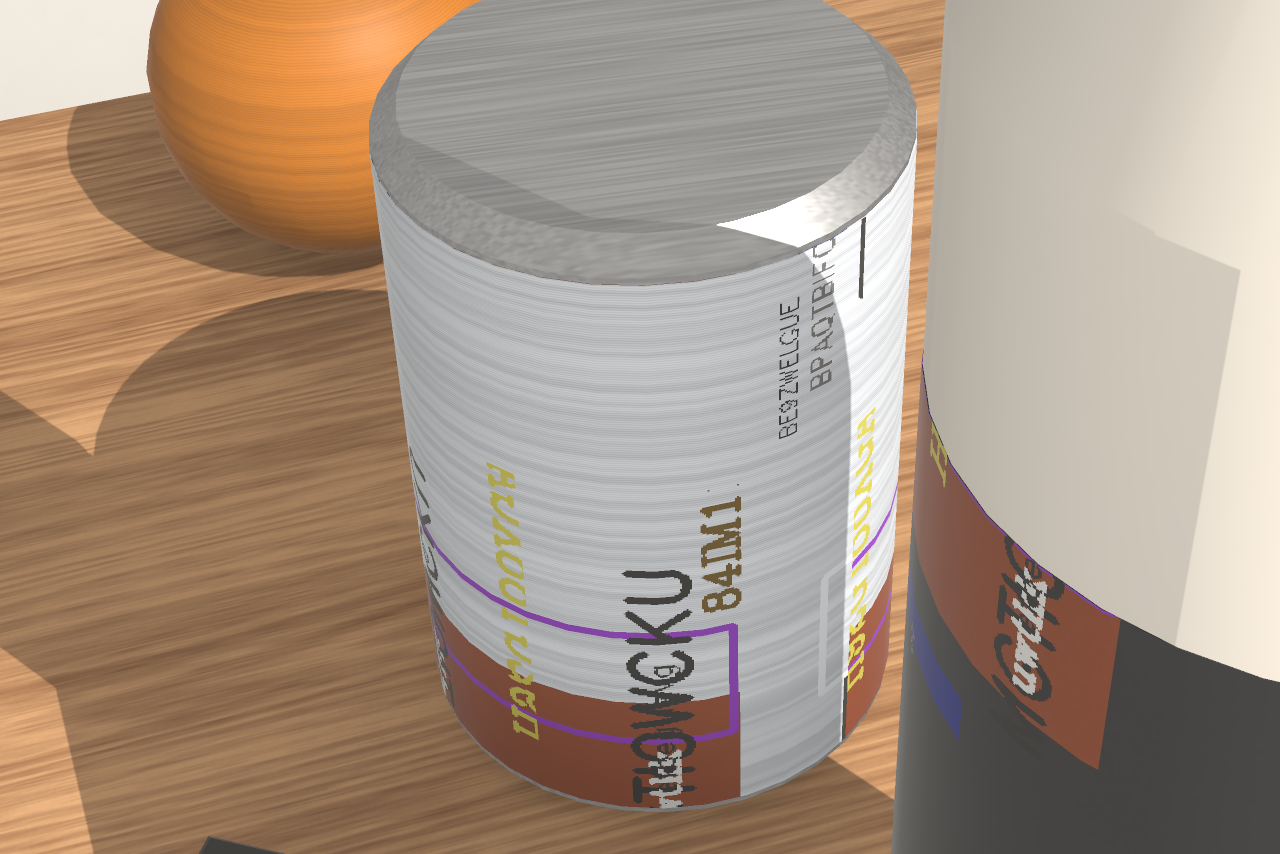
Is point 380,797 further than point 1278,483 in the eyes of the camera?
Yes

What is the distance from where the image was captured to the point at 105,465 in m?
0.420

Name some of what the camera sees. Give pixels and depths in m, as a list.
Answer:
- can (652,380): 0.294 m

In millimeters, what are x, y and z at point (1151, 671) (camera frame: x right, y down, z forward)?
(39, 19, 177)

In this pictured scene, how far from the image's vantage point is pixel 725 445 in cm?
30.3

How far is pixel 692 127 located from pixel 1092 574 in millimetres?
137

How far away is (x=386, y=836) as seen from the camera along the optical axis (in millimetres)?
354

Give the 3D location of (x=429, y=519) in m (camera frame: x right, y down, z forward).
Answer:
(-0.031, 0.014, 0.338)

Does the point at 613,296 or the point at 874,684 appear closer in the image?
the point at 613,296

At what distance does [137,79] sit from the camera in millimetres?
834

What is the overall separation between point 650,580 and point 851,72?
0.074 m

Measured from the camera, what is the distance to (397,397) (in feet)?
1.418

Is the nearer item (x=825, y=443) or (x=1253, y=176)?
(x=1253, y=176)

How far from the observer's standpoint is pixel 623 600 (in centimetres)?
32.1

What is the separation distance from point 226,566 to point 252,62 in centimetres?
9.3

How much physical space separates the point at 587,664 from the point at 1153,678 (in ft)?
0.528

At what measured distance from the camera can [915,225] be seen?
468 mm

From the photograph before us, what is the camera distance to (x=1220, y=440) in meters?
0.160
